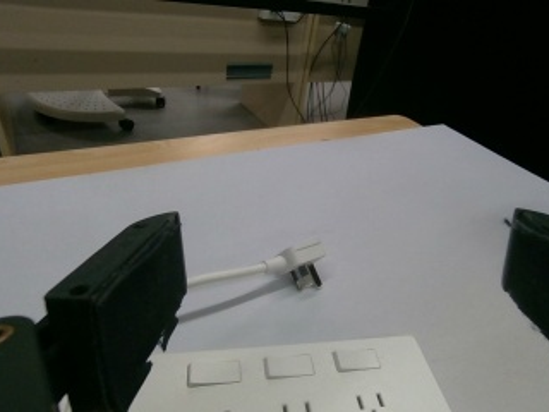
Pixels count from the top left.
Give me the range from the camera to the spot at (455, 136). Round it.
65 cm
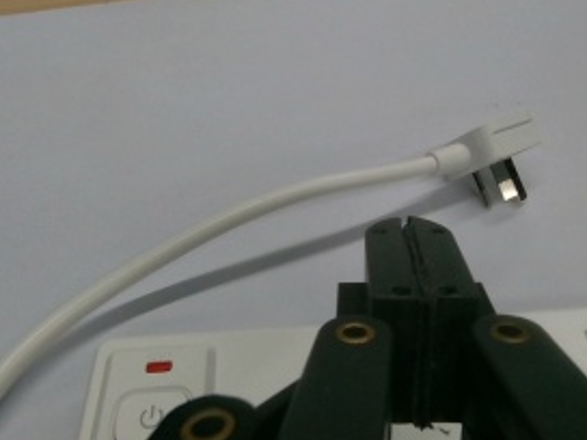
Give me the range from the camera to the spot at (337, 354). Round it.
7 cm
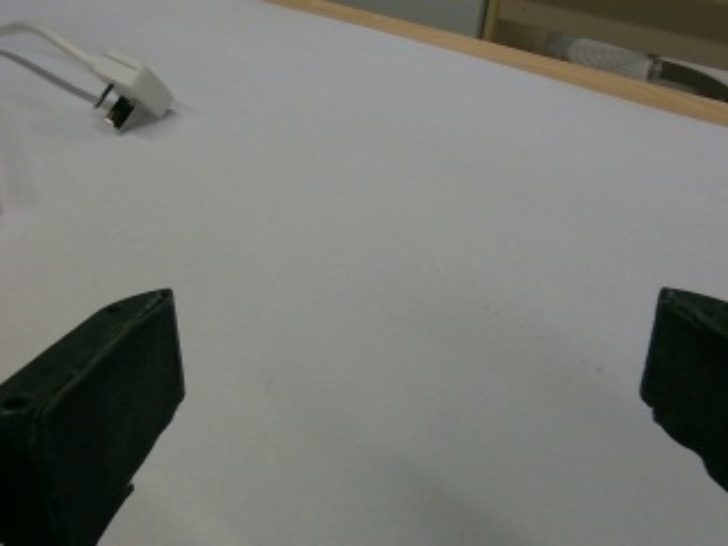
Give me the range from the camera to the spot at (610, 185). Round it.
26 cm
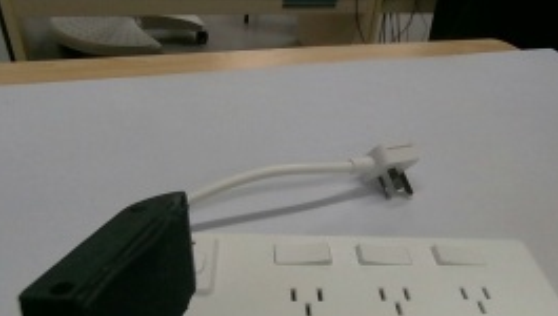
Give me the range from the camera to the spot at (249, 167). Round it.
34 cm
